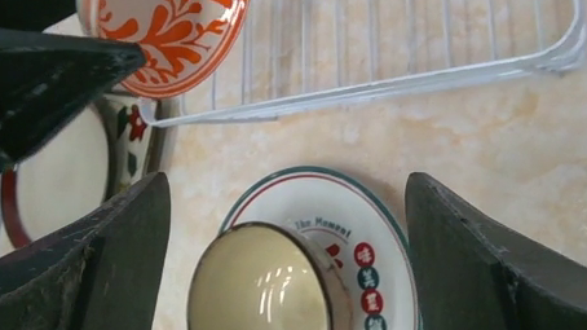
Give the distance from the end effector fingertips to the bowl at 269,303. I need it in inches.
roughly 12.1 inches
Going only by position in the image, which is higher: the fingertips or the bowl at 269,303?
the fingertips
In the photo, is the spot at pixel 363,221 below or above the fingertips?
below
